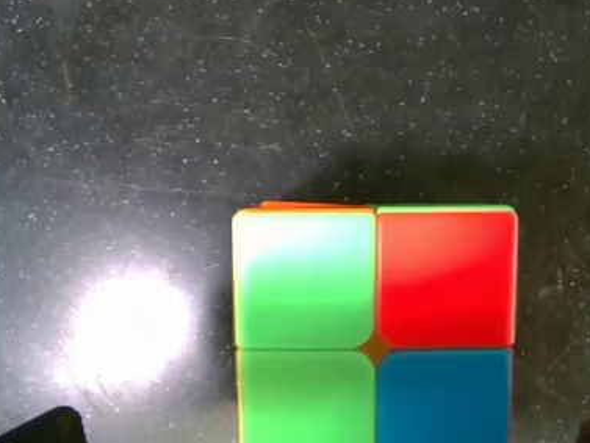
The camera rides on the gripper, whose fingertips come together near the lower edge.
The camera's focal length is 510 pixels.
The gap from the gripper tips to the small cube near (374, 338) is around 20 millimeters.
